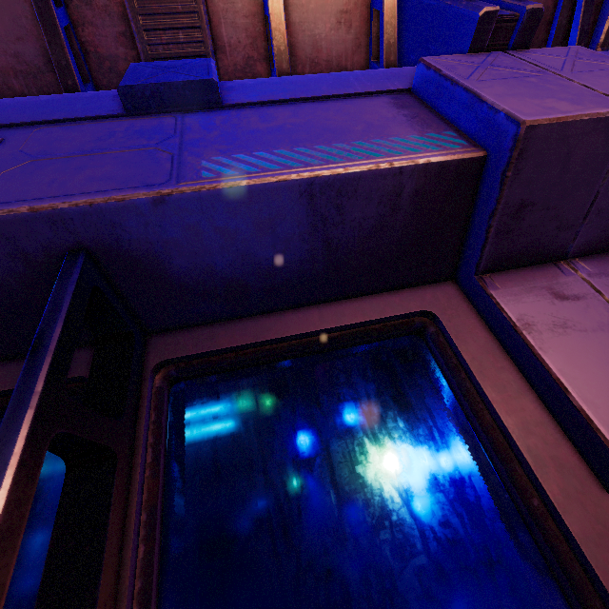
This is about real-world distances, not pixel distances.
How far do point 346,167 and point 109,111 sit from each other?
1.11m

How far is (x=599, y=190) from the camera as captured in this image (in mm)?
1183

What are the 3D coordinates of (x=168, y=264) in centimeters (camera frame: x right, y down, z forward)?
(-50, -15, 111)

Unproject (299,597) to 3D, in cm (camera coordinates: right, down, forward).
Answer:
(-2, 87, 90)

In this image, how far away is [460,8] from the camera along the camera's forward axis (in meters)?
1.44

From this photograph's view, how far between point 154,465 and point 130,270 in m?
0.69

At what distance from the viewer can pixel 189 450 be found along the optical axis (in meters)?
1.16

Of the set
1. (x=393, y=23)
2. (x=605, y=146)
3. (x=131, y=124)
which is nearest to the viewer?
(x=605, y=146)

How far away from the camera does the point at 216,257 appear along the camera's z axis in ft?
3.73

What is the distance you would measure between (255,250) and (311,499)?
91 centimetres

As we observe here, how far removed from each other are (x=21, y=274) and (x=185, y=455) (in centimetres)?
85

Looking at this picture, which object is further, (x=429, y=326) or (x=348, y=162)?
(x=429, y=326)

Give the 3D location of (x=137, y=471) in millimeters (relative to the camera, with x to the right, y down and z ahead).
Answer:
(-524, 524, 955)

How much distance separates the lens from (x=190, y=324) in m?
1.28

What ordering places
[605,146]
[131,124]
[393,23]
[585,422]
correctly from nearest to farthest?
[585,422], [605,146], [131,124], [393,23]

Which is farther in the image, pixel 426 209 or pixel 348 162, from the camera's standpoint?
pixel 426 209

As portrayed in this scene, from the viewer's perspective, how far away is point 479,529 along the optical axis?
1.00 m

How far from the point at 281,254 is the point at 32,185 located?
847 mm

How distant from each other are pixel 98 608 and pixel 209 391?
2.24ft

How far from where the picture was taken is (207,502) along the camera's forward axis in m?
1.05

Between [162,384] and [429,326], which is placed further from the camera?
[429,326]

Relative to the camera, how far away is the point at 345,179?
3.51 feet

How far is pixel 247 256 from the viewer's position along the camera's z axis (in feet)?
3.81
